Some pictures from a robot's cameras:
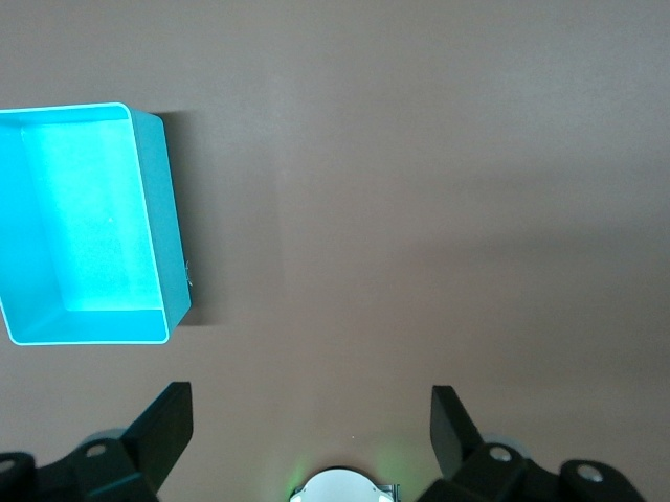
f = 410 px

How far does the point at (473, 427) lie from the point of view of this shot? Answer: ~120 millimetres
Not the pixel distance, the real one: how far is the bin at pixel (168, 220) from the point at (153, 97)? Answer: ~177 millimetres
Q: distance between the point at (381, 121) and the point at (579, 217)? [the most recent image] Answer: ~322 millimetres
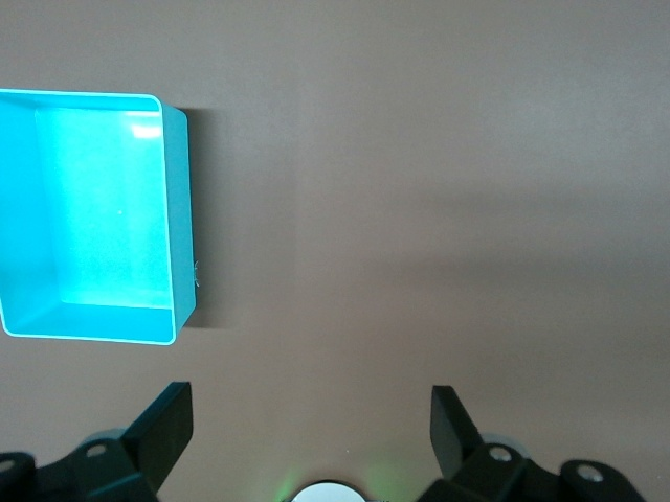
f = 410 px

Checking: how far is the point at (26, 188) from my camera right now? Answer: ~580 millimetres
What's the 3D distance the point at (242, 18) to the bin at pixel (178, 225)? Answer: ~294 millimetres
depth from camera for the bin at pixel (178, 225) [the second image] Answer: ~559 millimetres
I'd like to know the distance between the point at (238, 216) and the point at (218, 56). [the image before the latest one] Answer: ~228 millimetres
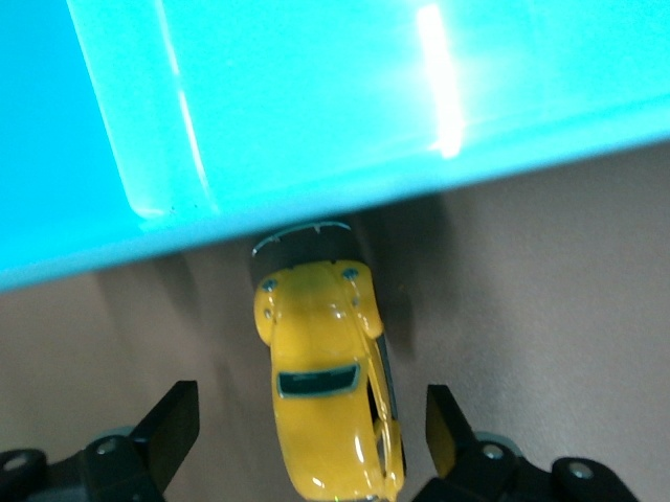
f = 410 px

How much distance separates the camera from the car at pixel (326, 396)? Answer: ~144 millimetres
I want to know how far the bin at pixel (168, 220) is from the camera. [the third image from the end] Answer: ~593 millimetres
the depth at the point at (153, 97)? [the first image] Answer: ~582 millimetres
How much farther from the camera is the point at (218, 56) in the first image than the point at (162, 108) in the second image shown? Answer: 76 millimetres
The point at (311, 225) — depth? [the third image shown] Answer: ~171 millimetres
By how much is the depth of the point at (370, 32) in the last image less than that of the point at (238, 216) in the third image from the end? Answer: 468 millimetres
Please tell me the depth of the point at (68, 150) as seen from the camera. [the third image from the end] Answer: ~612 millimetres
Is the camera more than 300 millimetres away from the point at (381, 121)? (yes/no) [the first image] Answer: yes
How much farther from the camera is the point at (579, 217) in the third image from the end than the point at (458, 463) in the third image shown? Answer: 486 millimetres
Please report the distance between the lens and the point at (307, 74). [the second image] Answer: ~558 millimetres
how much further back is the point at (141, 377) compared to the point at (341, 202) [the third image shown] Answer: ~27 millimetres
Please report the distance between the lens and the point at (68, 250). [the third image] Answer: ~133 millimetres
